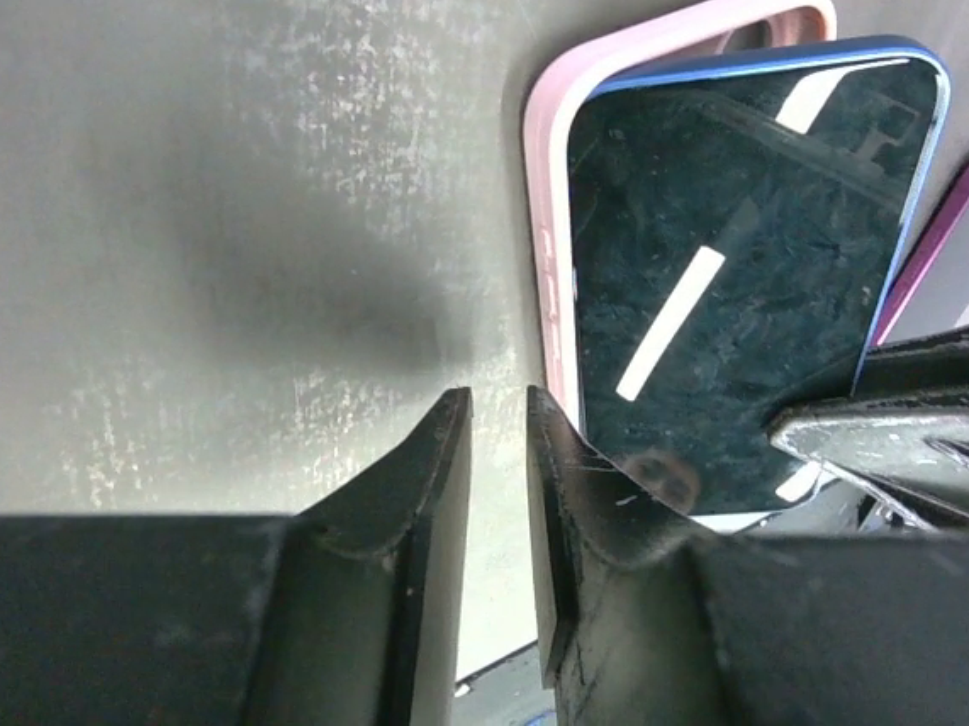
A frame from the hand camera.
**Question:** Please identify which of the pink-cased phone @ (798,12) and the blue phone @ (745,184) is closest to the gripper fingertips.
**Answer:** I'd say the blue phone.

